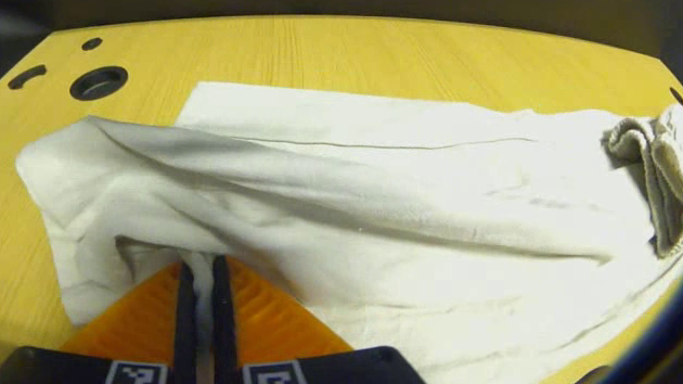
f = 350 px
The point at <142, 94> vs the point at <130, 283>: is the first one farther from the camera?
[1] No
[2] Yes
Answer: 2
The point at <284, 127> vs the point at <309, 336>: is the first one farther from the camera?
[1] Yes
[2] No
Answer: 1
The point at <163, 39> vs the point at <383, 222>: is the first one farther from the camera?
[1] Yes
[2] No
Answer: 1
